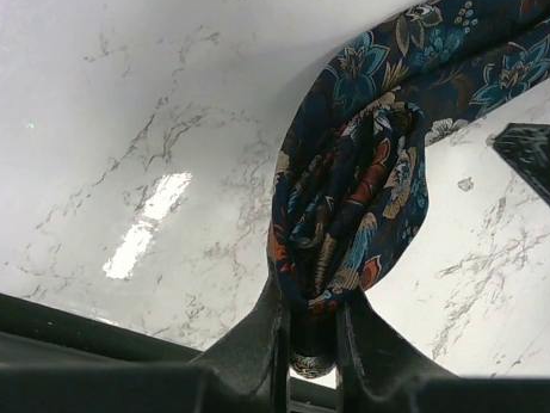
point <300, 279> depth (centimeters) = 12
point <358, 371>/point <273, 2> farther from lens = point <273, 2>
depth reading for point <50, 35> (centimeters) = 15
depth at point <180, 165> (centimeters) = 18
depth at point <215, 160> (centimeters) = 19
depth at point <455, 257> (centimeters) = 26
